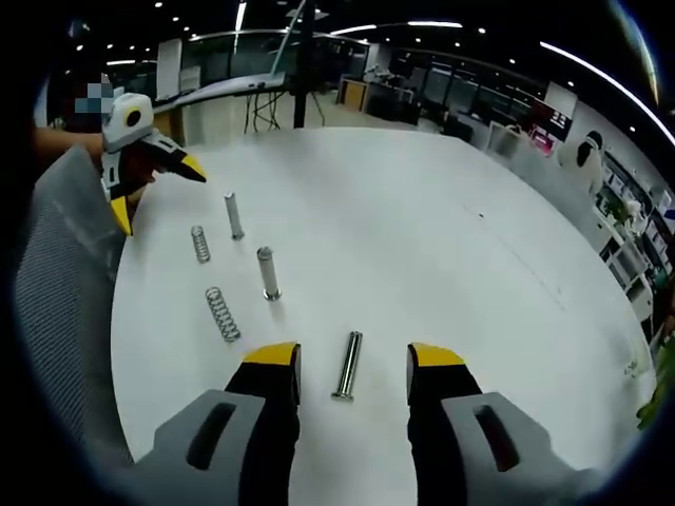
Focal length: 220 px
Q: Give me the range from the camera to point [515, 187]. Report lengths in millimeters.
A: 614
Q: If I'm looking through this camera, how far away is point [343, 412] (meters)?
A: 0.135
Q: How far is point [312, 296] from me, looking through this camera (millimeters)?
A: 206
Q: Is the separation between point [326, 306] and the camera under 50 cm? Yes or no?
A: Yes.
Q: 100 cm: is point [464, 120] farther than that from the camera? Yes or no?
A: Yes.
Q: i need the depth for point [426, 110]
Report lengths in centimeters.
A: 353.5
